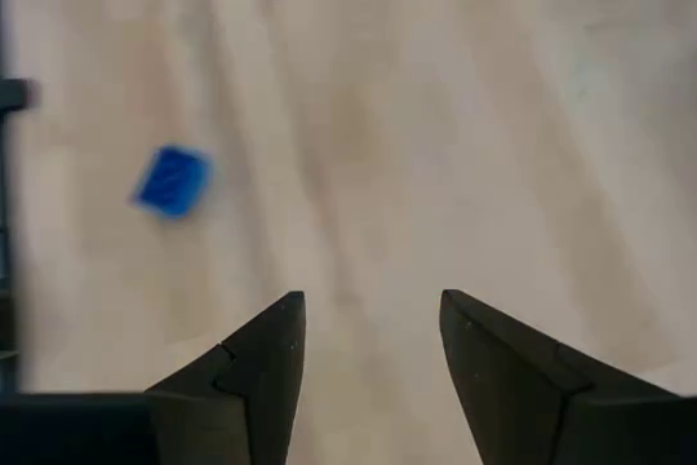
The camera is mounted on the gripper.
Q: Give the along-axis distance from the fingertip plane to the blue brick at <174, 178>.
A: approximately 19 centimeters
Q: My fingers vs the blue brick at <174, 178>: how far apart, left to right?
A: 12 centimeters left
